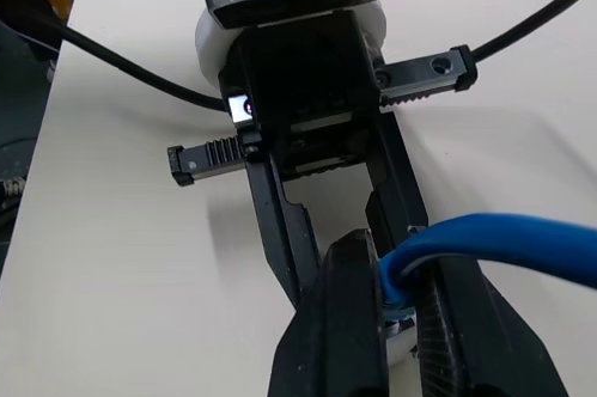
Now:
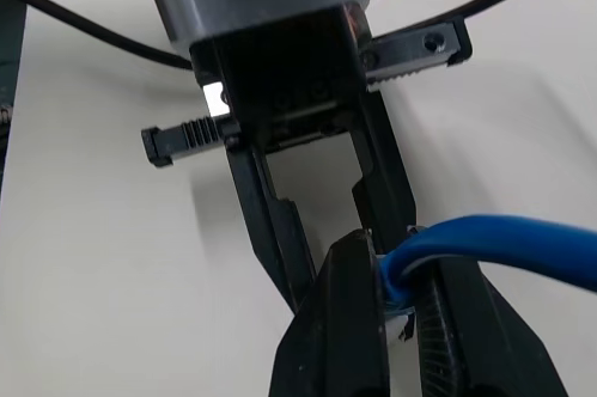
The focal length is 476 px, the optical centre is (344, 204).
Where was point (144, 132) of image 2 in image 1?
[169, 149]
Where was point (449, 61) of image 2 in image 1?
[456, 85]
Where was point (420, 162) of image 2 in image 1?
[430, 191]
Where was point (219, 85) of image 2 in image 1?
[244, 97]
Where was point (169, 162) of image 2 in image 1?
[191, 180]
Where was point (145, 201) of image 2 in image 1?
[165, 226]
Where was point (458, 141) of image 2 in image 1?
[466, 172]
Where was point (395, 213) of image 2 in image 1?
[411, 219]
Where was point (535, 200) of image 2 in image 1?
hidden
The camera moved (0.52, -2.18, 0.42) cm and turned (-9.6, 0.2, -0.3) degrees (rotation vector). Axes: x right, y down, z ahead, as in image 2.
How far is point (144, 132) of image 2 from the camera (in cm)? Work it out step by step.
Same point in image 1: (169, 149)
Lens distortion: small
Corrected for the turn = (169, 149) rotated by (9.6, -0.2, 0.3) degrees = (162, 65)
Parallax in y = 65 - 132 = -67 px
Pixels from centre = 65 - 204 = -139 px
Depth = (focal length * move down - pixels from centre * move ahead) / parallax = (476 * (-2.18) - (-139) * 0.42) / (-67) = (-1037.68 - (-58.38)) / (-67) = -979.3 / (-67) = 14.6 cm
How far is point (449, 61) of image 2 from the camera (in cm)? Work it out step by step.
Same point in image 1: (456, 85)
Lens distortion: small
Corrected for the turn = (456, 85) rotated by (9.6, -0.2, 0.3) degrees = (462, -4)
Parallax in y = -4 - 61 = -65 px
Pixels from centre = -4 - 204 = -208 px
Depth = (focal length * move down - pixels from centre * move ahead) / parallax = (476 * (-2.18) - (-208) * 0.42) / (-65) = (-1037.68 - (-87.36)) / (-65) = -950.32 / (-65) = 14.6 cm
